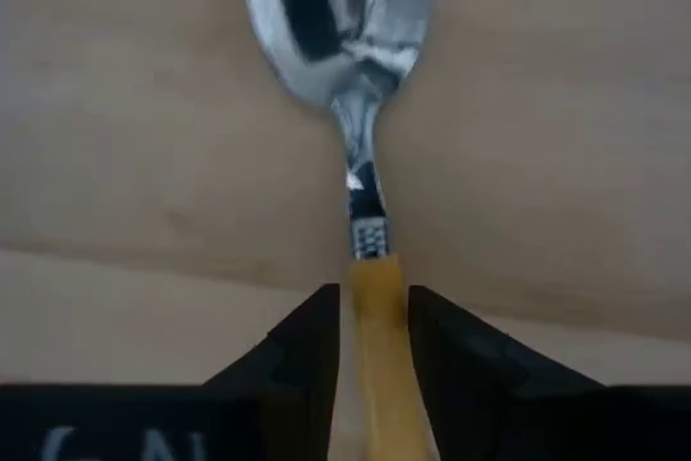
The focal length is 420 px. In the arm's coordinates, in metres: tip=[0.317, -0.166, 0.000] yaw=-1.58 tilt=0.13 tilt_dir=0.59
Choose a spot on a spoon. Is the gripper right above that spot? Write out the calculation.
Spoon: pixel (357, 76)
Going straight down, the gripper lands at: (379, 305)
Error right in the picture ≈ -0.007 m
Error up in the picture ≈ 0.058 m
Picture right, in the arm's axes = (cos(yaw), sin(yaw)) = (cos(-1.58), sin(-1.58)) = (-0.009, -1.000)
Picture up, in the arm's axes = (-sin(yaw), cos(yaw)) = (1.000, -0.009)
Move = error right × picture right + error up × picture up = -0.007 × (-0.009, -1.000) + 0.058 × (1.000, -0.009) = (0.058, 0.006) m
Goal = tip + move = (0.317, -0.166) + (0.058, 0.006) = (0.375, -0.160) m
Distance to move = √(0.058² + 0.006²) = 0.058 m
Lined up (within 0.02 m)? 0.058 ≥ 0.02, so no
